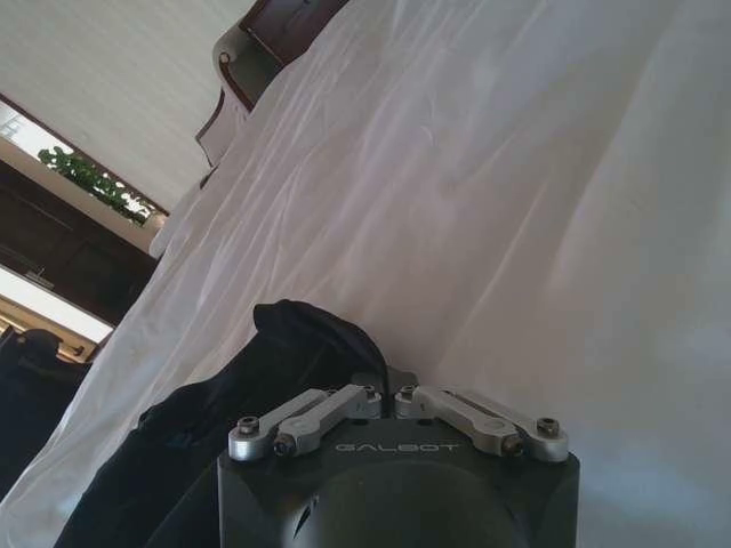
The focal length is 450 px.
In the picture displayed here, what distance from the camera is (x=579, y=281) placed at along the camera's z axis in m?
0.176

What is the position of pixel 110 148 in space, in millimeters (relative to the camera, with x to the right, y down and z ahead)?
(-2182, -1134, 3887)

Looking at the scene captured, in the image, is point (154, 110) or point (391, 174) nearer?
point (391, 174)

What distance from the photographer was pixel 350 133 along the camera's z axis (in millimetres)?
467

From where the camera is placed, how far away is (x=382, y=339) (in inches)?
9.51

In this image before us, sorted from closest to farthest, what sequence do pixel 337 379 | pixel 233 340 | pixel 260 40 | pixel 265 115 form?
1. pixel 337 379
2. pixel 233 340
3. pixel 265 115
4. pixel 260 40

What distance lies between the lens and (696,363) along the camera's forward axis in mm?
126

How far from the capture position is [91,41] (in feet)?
10.684

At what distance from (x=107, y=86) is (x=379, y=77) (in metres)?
3.792

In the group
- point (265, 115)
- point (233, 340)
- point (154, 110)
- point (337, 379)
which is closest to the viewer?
point (337, 379)

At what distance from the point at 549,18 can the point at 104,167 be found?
453.1 centimetres

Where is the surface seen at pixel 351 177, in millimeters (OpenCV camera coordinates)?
(-7, -88, 393)

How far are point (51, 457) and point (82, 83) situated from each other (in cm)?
389.6

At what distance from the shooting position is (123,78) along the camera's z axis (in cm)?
342.3

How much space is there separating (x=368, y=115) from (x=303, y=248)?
6.72 inches

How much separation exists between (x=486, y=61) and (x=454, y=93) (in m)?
0.031

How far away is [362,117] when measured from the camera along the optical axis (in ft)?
1.534

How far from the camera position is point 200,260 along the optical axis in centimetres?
64.7

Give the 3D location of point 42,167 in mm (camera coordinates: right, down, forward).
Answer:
(-2986, -1050, 4181)

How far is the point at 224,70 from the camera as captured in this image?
8.494 ft

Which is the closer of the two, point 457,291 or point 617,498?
point 617,498

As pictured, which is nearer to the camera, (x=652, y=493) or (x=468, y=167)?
(x=652, y=493)

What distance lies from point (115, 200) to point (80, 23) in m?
1.912
